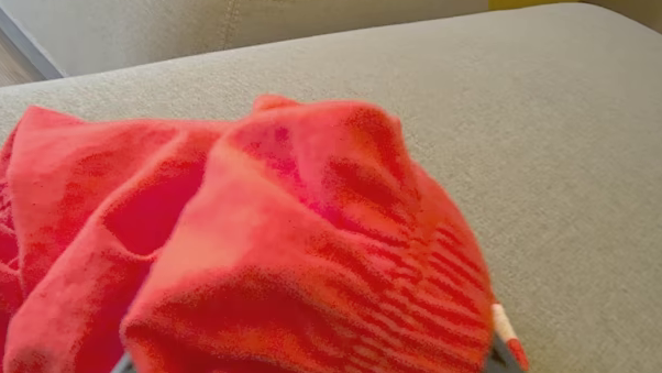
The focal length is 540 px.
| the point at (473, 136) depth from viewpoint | 13.1 in |
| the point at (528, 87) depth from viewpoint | 16.3 in |
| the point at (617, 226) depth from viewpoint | 12.0 in |
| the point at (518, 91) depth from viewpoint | 15.9 in |
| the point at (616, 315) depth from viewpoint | 9.8 in |
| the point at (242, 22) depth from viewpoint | 19.2 in |
